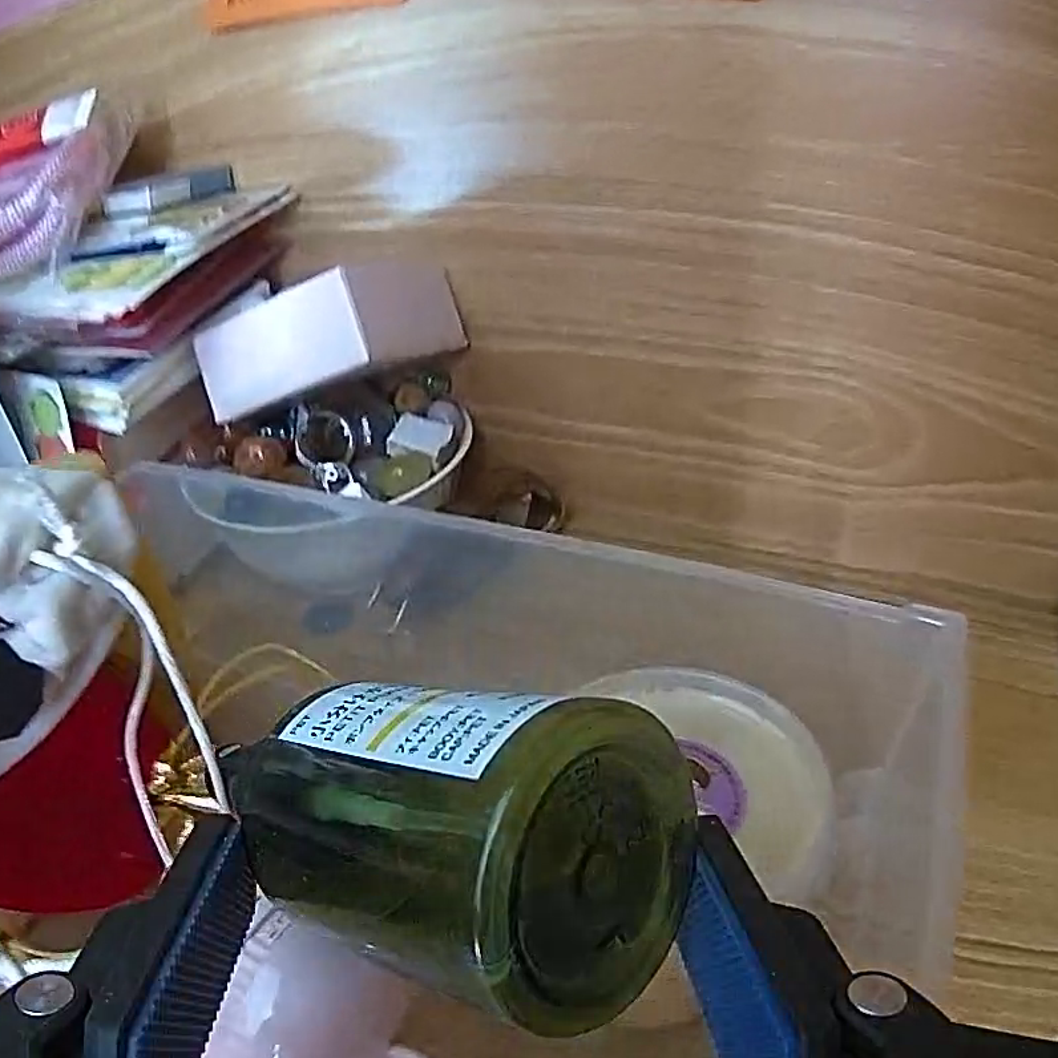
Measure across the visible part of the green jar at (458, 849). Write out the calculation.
Actual span ≈ 3.7 cm
Edges: (449, 993), (469, 693)
Span in pixels = √((469 − 449)² + (993 − 693)²) = 301 px
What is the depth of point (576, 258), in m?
0.273
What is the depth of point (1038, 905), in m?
0.185
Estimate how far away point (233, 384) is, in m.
0.274
